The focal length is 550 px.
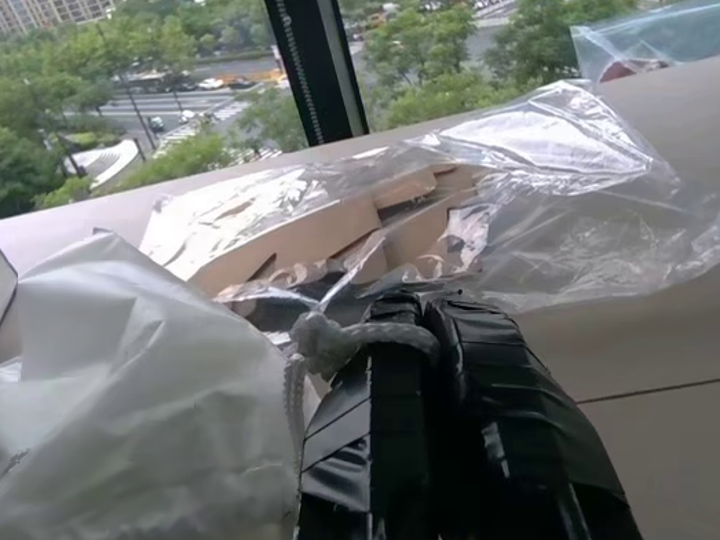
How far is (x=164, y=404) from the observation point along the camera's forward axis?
0.408 ft

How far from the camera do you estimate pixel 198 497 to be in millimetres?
115

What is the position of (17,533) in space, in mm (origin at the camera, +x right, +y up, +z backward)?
(-69, -53, -111)

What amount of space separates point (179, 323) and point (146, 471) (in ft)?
0.117

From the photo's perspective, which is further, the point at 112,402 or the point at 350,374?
the point at 112,402

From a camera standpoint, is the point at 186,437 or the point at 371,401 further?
the point at 186,437

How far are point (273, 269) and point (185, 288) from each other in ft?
0.397

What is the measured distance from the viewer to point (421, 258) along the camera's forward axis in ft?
0.840

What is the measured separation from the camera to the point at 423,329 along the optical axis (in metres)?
0.077

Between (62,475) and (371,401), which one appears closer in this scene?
(371,401)

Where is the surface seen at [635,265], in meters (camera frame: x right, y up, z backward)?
(0.111, 0.002, -0.220)

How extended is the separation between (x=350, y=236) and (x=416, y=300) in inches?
7.36

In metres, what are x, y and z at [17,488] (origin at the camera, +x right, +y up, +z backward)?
(-0.071, -0.045, -0.113)

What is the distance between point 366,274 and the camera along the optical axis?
256 millimetres

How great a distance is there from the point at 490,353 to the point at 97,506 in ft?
0.307

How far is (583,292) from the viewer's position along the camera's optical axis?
218mm

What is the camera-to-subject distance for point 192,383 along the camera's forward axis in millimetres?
129

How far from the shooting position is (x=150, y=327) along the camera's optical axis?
135mm

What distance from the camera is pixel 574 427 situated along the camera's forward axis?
0.206 ft

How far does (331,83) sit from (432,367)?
783 millimetres

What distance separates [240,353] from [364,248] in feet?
0.458
